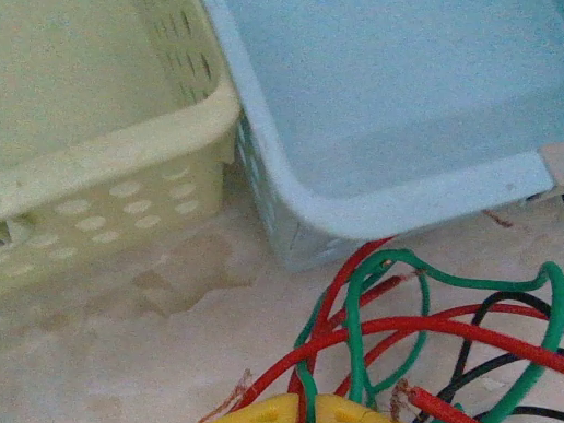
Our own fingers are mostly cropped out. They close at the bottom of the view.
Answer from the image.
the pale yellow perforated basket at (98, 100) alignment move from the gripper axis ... 8.9 centimetres to the left, 5.3 centimetres up
